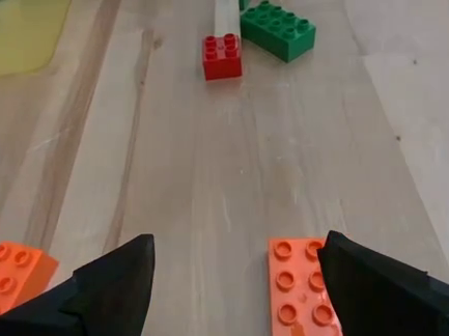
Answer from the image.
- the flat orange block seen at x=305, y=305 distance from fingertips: 7.0 centimeters
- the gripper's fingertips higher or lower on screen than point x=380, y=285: higher
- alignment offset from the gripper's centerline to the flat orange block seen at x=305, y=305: right by 3.5 centimeters; down by 5.1 centimeters
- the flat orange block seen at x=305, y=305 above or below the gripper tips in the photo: below
